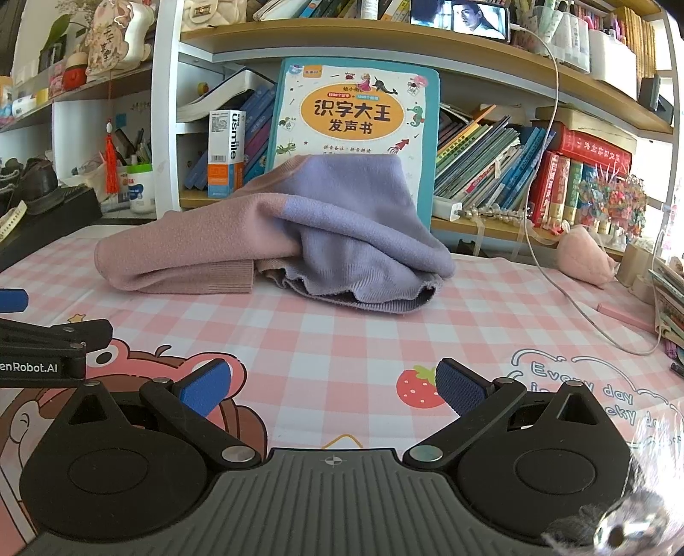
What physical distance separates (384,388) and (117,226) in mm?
532

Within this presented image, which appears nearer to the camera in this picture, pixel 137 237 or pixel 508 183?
pixel 137 237

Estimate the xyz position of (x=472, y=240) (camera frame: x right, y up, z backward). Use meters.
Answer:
(0.213, 0.068, -0.446)

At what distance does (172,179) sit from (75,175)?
373 millimetres

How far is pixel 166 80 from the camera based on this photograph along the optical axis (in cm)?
37.2

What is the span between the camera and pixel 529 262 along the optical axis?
436mm

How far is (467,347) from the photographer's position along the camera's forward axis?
23.9 centimetres

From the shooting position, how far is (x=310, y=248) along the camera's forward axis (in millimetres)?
309

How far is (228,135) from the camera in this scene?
1.425ft

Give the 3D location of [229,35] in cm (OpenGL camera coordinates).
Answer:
(-15.7, 38.9, -36.6)

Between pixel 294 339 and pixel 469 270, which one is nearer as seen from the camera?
pixel 294 339

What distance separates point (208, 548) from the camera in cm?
3.1

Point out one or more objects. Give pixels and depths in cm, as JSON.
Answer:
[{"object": "strawberry", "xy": [417, 387], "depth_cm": 19.9}]

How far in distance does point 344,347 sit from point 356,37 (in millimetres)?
447

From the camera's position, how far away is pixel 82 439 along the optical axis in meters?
0.046

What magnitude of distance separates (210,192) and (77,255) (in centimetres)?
23.8

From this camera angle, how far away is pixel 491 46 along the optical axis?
0.313m

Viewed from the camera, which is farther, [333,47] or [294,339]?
[333,47]
